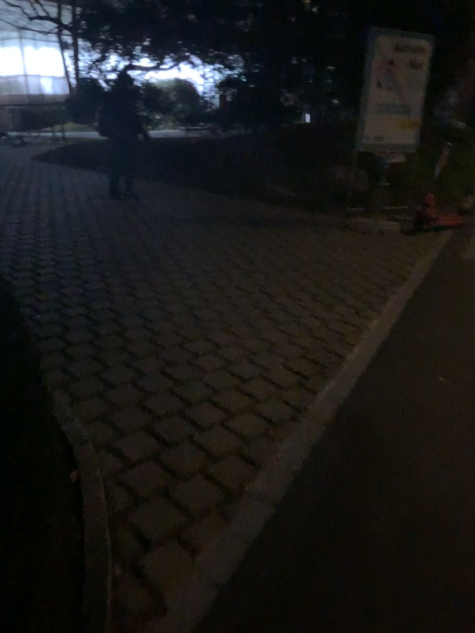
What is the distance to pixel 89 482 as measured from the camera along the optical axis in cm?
198

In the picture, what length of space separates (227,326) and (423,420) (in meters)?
1.48

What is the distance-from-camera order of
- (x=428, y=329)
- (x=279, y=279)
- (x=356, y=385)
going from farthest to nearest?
(x=279, y=279), (x=428, y=329), (x=356, y=385)

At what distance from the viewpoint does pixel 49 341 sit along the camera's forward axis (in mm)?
3232

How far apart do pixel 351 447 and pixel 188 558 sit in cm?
94

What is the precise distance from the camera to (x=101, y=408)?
2.58 m

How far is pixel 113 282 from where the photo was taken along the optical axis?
14.3 ft

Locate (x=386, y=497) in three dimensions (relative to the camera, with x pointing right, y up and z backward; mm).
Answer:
(589, -739, -2080)

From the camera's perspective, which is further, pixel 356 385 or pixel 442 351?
pixel 442 351

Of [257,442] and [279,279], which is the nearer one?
[257,442]

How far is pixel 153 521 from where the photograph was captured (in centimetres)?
191

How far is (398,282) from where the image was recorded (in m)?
4.75

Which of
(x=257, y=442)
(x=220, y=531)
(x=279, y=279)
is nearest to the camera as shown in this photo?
(x=220, y=531)

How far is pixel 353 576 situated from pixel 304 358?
1.61 m

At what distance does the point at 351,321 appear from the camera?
3809 mm

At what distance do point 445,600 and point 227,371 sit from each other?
65.0 inches

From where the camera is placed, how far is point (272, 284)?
447 cm

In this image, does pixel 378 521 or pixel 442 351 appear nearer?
pixel 378 521

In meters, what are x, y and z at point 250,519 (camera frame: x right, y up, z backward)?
(0.05, -0.78, -1.96)

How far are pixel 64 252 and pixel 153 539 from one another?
3.66 meters

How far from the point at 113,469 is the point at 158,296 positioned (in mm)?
2087

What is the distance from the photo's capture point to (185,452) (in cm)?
231

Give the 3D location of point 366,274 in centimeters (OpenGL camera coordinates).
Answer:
(121, 33, -491)
